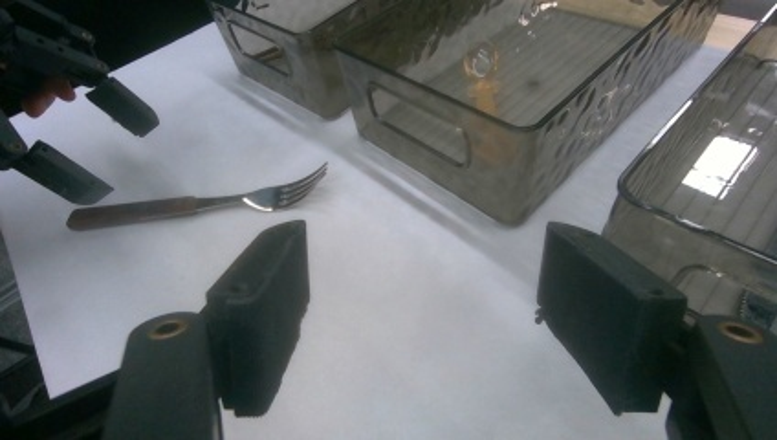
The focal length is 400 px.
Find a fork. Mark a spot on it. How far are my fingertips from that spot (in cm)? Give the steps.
Where the fingertips would meet: pixel (419, 243), depth ≈ 11.2 cm
Fork: pixel (196, 206), depth ≈ 28.7 cm
Ahead = object depth - fingertip depth = 28.7 - 11.2 = 17.5 cm
Right of the fingertips ≈ -14.7 cm
Down from the fingertips ≈ -1.7 cm
Total distance = √(ahead² + right² + down²) = √(17.5² + (-14.7)² + (-1.7)²) = 22.9 cm
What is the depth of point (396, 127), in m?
0.265
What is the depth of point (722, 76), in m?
0.199
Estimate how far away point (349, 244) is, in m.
0.252
